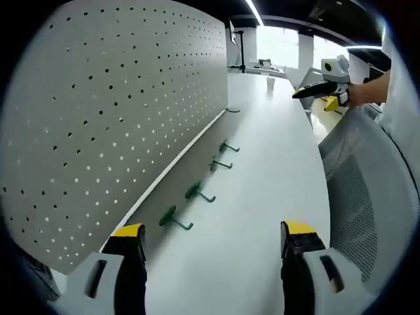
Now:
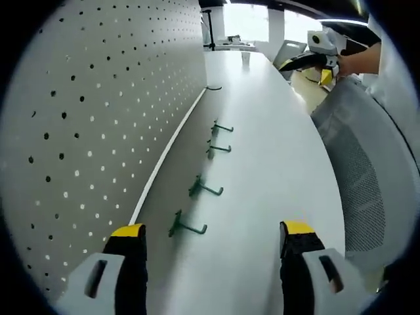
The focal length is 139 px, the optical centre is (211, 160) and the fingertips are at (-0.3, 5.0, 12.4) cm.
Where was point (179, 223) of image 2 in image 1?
[170, 217]
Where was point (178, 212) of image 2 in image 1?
[172, 207]
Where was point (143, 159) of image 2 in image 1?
[146, 169]
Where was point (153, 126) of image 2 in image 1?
[161, 142]
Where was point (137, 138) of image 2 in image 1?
[144, 150]
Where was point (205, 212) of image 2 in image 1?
[195, 214]
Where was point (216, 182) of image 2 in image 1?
[211, 191]
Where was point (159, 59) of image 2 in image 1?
[180, 74]
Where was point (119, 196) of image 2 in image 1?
[119, 194]
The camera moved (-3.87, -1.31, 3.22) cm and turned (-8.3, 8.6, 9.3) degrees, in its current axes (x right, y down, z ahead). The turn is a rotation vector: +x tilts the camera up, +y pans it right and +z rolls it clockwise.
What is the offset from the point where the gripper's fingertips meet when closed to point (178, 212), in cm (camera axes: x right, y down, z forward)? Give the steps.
Match in image 1: (172, 207)
Lens distortion: small
Corrected for the turn = (172, 207) rotated by (8.3, -8.6, -9.3) degrees = (157, 195)
Shift in x = 157 - 178 = -21 px
Pixels from centre = 157 - 211 = -54 px
Depth = (focal length × move right - pixels from centre × move ahead) / shift = (139 × (-3.87) - (-54) × 3.22) / (-21) = (-537.93 - (-173.88)) / (-21) = -364.05 / (-21) = 17.3 cm
Right of the camera ≈ -4.5 cm
Down from the camera ≈ 6.9 cm
From the fingertips = (right, down, depth) - fingertips = (-4.5, 6.9, 17.3) - (-0.3, 5.0, 12.4) = (-4.2, 1.9, 4.9) cm
If I closed now, would that point be between the fingertips? no
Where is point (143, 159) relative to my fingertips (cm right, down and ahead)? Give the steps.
Match in image 1: (146, 169)
Lens distortion: too large to triangulate
Depth ≈ 20.2 cm
Right of the camera ≈ -10.9 cm
Down from the camera ≈ -0.1 cm
From the fingertips = (right, down, depth) - fingertips = (-10.9, -0.1, 20.2) - (-0.3, 5.0, 12.4) = (-10.6, -5.1, 7.8) cm
If I closed now, would that point be between the fingertips? no
